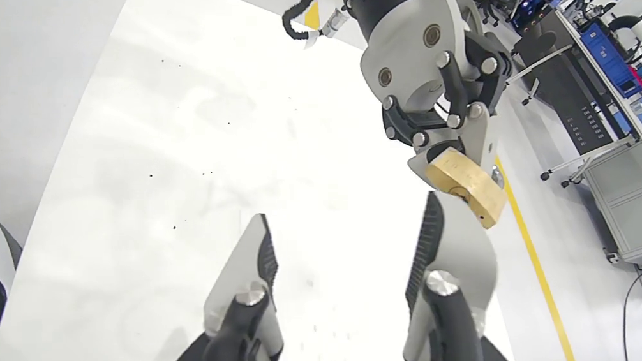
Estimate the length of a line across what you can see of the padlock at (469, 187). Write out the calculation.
Real size ≈ 4.7 cm
Edge pixels: (434, 159), (501, 212)
Size in the image = √((501 − 434)² + (212 − 159)²) = 85 px
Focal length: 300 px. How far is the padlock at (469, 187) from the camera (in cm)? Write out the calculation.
Depth = focal length × real size / size in the image = 300 × 4.7 / 85 = 16.6 cm
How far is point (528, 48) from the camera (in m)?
3.295
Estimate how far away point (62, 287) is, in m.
0.252
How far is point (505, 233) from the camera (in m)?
1.875
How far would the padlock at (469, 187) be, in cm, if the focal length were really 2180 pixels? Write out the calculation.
Depth = focal length × real size / size in the image = 2180 × 4.7 / 85 = 120.5 cm
